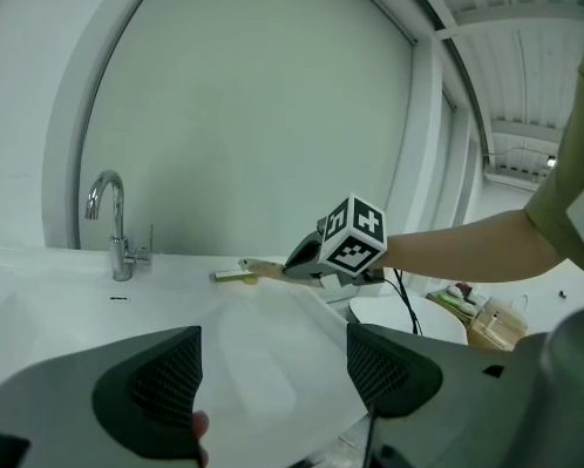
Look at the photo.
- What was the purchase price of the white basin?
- The purchase price of the white basin cannot be determined from the photo.
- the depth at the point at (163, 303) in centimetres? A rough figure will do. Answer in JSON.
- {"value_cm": 34}
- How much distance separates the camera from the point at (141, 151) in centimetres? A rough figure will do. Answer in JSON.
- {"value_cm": 41}
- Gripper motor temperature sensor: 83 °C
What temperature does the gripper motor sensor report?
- The gripper motor sensor reports a temperature of 83 °C.
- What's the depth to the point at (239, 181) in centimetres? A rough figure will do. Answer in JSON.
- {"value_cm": 60}
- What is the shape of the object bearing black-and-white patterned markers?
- The object bearing the markers is shaped like a cube.
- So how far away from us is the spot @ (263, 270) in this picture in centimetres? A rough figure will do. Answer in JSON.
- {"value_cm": 32}
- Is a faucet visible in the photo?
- Yes, a faucet is visible on the left side of the photo.
